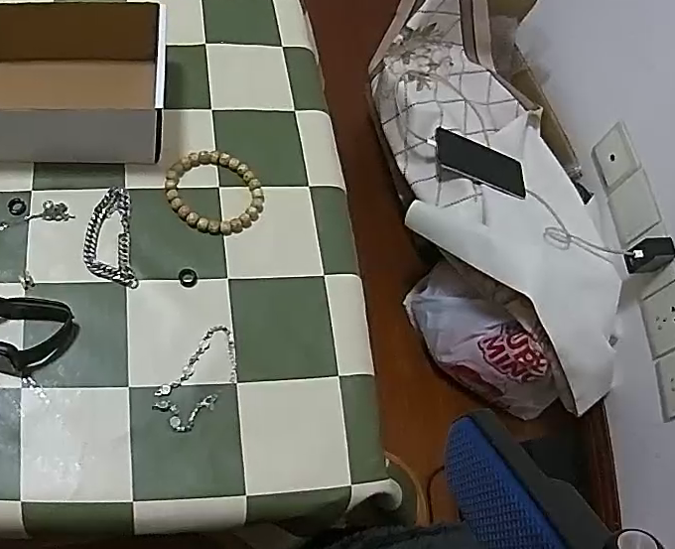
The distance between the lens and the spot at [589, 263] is 0.821 metres.
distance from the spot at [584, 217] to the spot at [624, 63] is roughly 0.256 metres
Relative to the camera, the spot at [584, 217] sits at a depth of 0.882 metres.
